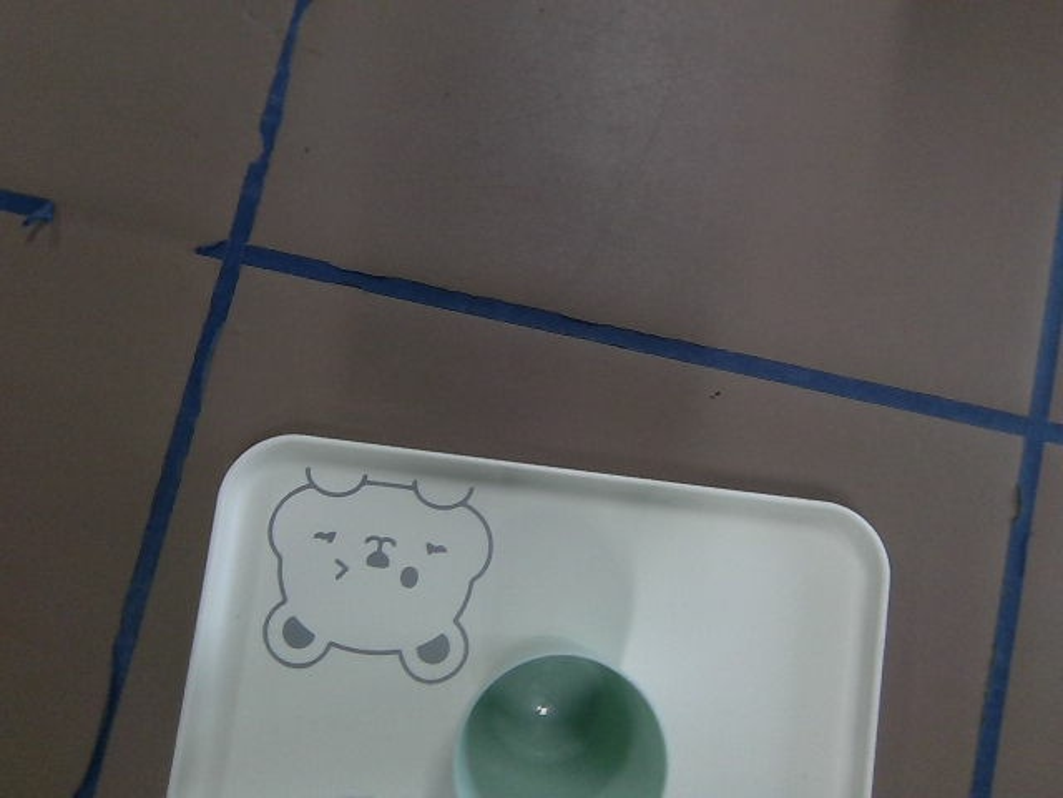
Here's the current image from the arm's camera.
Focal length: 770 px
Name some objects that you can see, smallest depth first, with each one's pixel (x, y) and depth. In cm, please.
- green cup: [550, 725], 34.7 cm
- white tray: [357, 600], 35.0 cm

